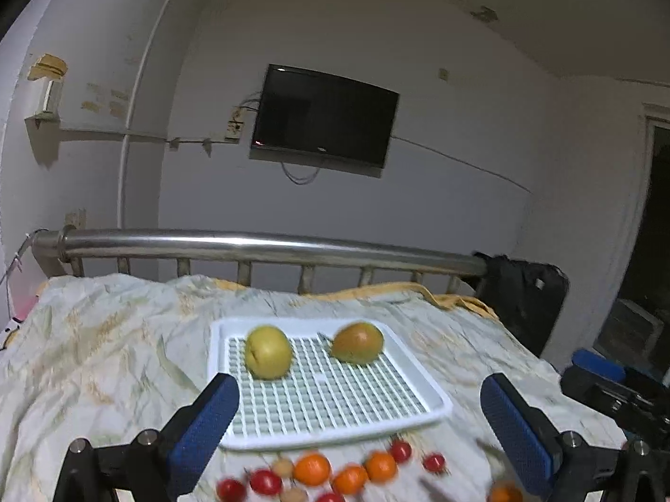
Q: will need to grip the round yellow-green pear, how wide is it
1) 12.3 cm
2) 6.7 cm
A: 2
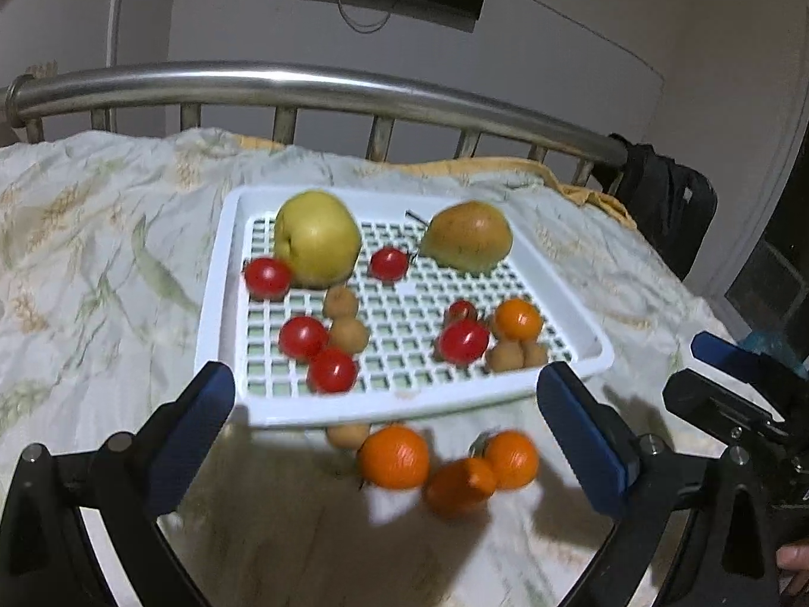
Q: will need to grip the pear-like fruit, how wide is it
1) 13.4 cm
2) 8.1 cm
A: 2
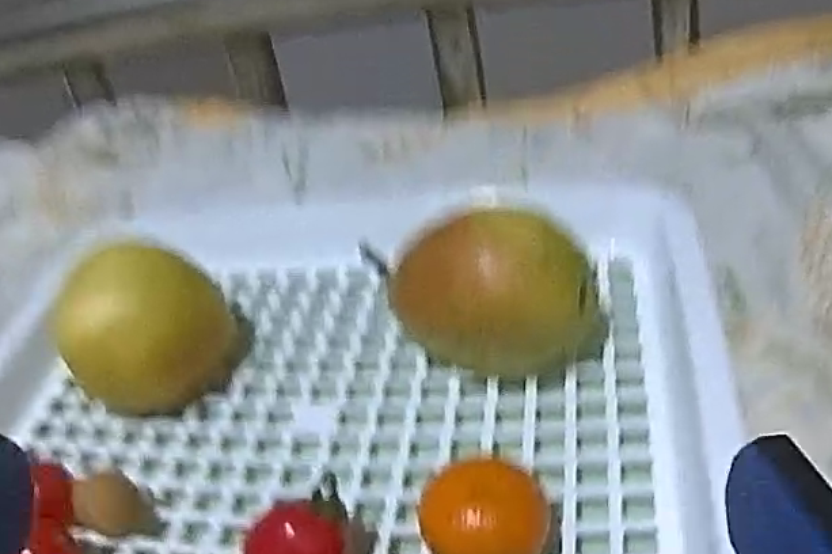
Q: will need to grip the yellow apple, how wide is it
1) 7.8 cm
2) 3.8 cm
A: 1
